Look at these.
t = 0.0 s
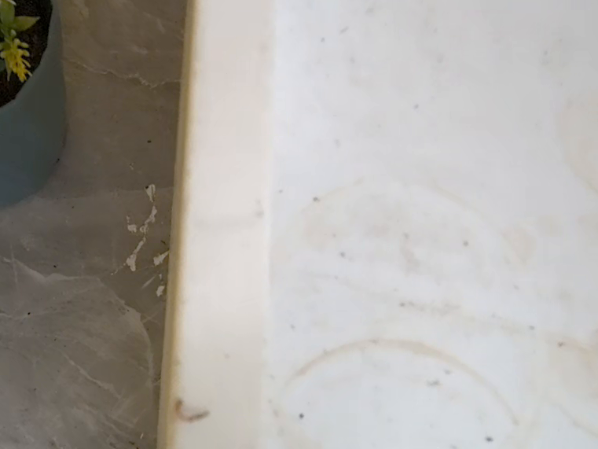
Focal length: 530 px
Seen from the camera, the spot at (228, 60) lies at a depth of 3.7 inches.
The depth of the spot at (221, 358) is 3.0 inches.
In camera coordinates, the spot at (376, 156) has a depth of 5.4 inches.
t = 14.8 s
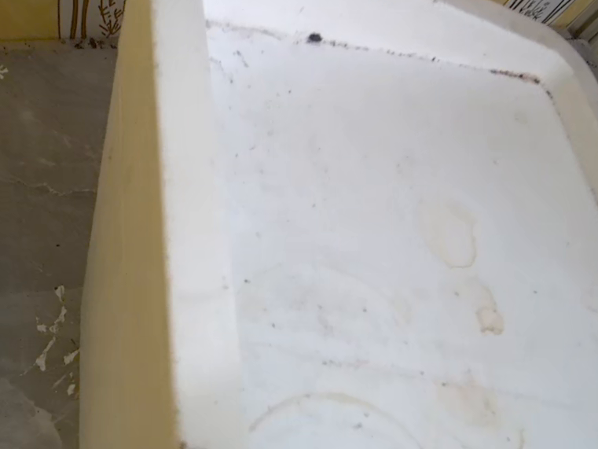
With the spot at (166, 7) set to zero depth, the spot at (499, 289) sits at 2.2 inches.
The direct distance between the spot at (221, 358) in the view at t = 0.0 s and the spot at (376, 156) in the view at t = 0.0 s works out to 2.9 inches.
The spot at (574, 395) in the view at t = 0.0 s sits 5.2 inches from the camera.
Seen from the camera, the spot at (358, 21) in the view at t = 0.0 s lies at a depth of 5.8 inches.
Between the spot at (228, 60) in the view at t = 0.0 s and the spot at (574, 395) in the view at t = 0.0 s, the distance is 4.1 inches.
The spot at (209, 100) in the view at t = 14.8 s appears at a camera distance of 4.9 inches.
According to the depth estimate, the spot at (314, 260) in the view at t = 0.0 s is 4.9 inches from the camera.
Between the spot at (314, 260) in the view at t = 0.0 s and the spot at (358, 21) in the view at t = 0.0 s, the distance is 2.4 inches.
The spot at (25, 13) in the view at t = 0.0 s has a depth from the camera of 10.2 inches.
